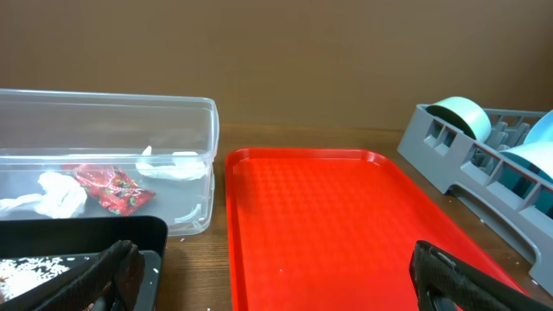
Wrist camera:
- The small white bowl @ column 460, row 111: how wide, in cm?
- 5.0 cm.
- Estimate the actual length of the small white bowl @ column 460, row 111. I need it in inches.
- 3.7 in.
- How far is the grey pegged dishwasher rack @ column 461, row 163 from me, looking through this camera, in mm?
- 431 mm.
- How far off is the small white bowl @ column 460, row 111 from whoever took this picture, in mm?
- 463 mm.
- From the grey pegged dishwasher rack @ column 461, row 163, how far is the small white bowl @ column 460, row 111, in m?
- 0.094 m.
